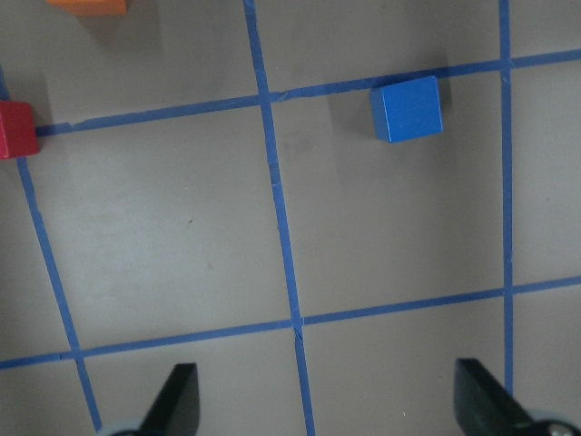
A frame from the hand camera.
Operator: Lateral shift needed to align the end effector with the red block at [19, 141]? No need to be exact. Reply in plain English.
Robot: Something like 0.26 metres to the left.
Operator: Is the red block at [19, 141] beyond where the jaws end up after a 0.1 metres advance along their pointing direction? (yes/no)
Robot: Yes
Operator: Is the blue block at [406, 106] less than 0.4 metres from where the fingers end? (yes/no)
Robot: Yes
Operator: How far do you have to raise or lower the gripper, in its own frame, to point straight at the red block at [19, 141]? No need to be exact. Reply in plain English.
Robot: Target offset 0.10 metres up.
